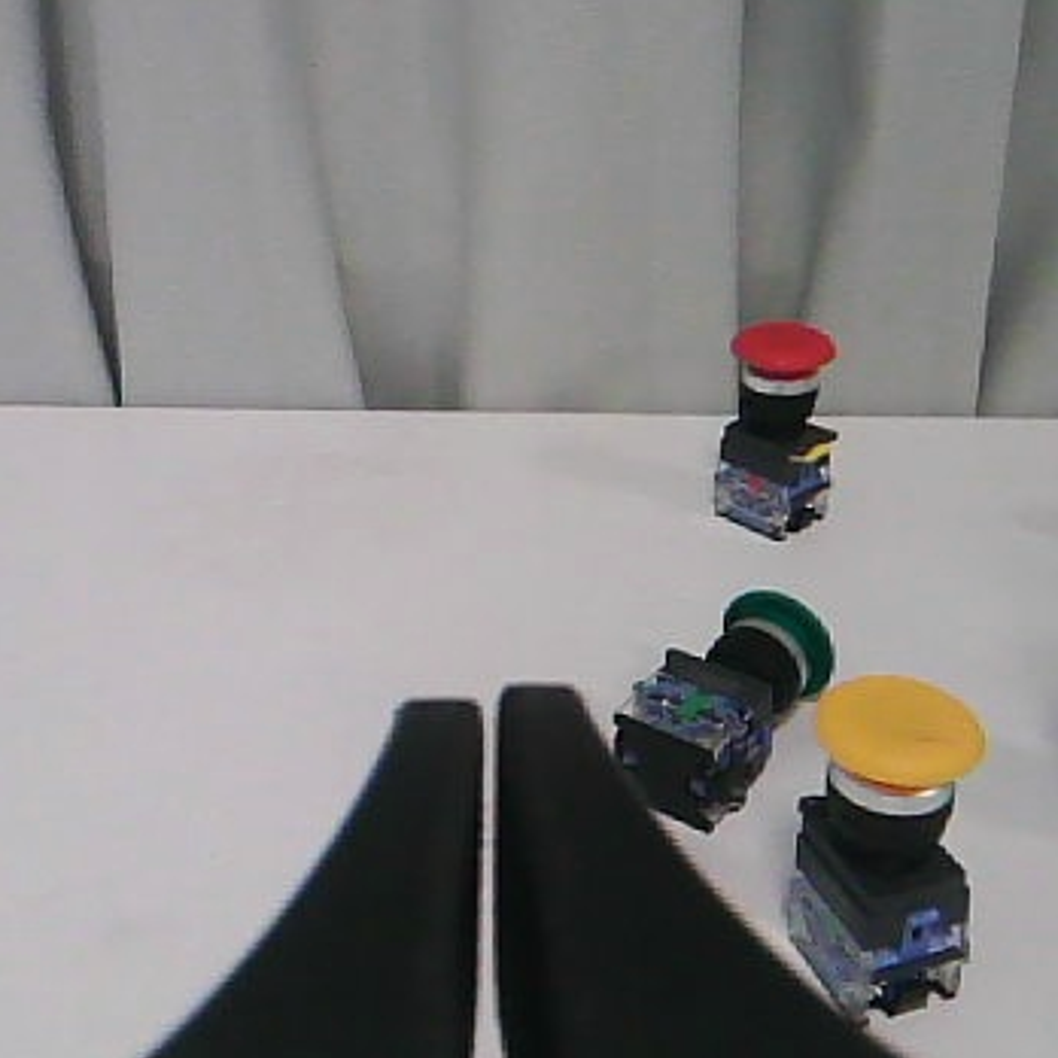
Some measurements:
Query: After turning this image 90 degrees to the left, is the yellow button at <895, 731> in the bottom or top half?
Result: top
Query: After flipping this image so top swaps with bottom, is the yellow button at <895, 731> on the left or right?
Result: right
